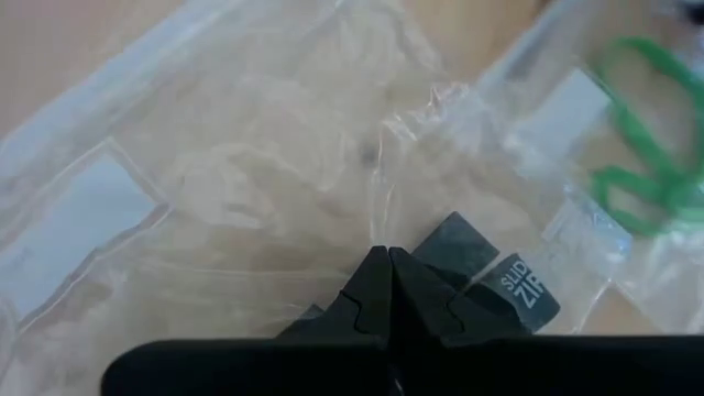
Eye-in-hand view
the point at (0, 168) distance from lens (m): 0.094
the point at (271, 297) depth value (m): 0.106
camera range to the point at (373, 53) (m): 0.124
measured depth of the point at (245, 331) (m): 0.102
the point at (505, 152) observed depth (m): 0.129
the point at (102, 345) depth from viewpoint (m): 0.093
